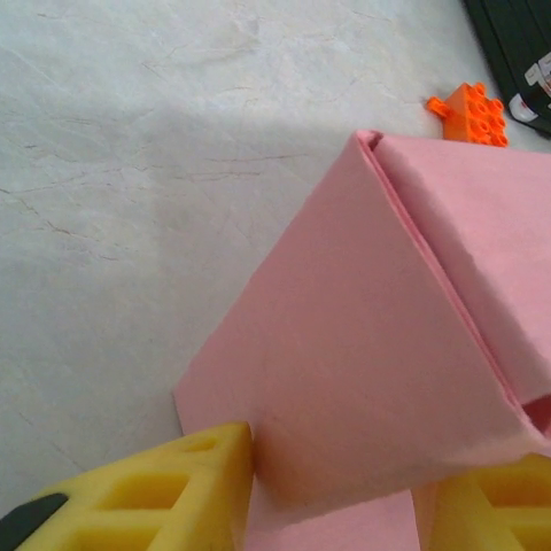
Q: Which sideways direction should the gripper take to line up with the pink paper box at (451, 284)?
A: Right.
Q: In the image, should the pink paper box at (451, 284) move up or down to reach the orange toy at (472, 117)?
A: Up.
Q: Is the tool center point of the end effector to the right of the orange toy?
A: No.
